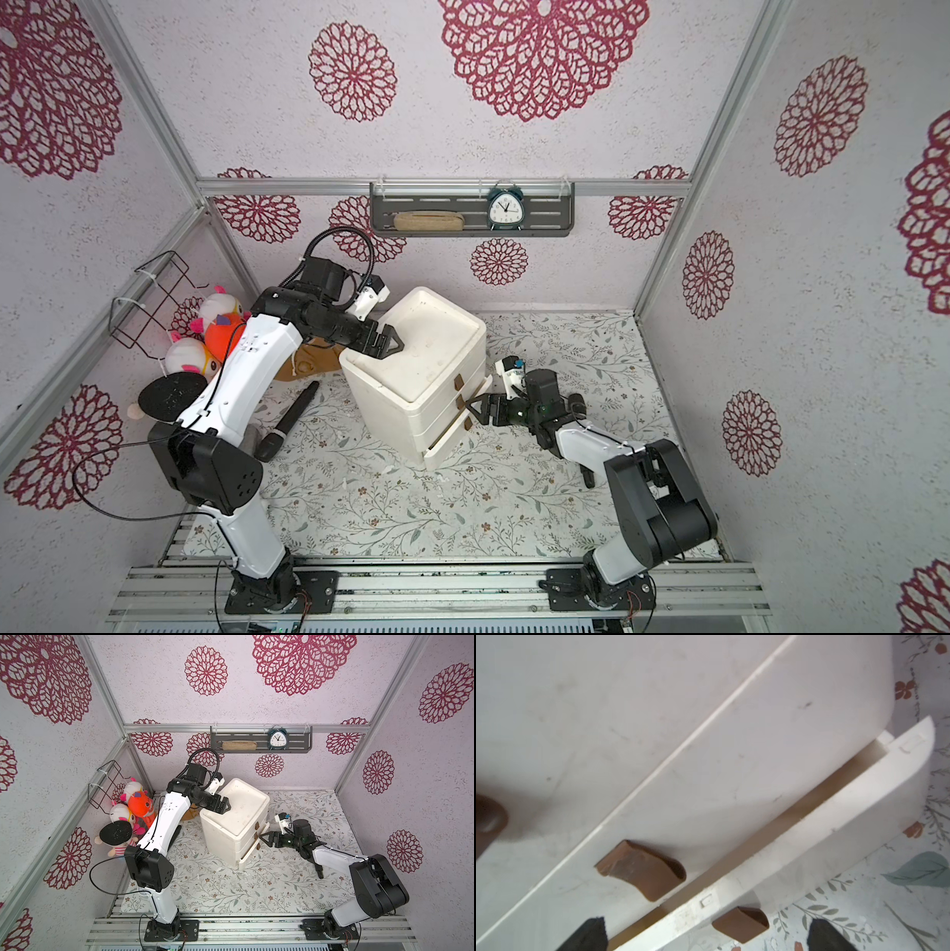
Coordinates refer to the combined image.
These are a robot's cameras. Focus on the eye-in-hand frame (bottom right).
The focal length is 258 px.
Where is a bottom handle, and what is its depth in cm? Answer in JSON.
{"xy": [739, 924], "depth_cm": 15.4}
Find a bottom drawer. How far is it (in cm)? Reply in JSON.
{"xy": [801, 838], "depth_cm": 12.5}
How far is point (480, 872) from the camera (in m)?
0.092
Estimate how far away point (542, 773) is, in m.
0.071
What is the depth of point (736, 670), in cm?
6.8
